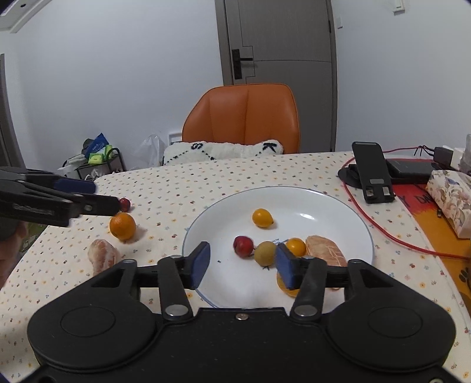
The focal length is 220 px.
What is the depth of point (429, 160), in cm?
45.1
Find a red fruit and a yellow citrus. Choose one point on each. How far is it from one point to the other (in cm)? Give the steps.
Red fruit: pixel (243, 246), depth ≈ 24.0 cm
Yellow citrus: pixel (262, 218), depth ≈ 28.1 cm
Offset in the image plane ≈ 3.7 cm
Depth offset = 28.1 − 24.0 = 4.1 cm
Total distance = √(offset in the image plane² + depth offset²) = √(3.7² + 4.1²) = 5.5 cm
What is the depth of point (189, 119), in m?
0.838
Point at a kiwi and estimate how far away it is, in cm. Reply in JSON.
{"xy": [265, 253], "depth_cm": 22.8}
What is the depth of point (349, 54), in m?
1.156
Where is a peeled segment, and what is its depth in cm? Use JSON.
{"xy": [325, 250], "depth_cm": 21.2}
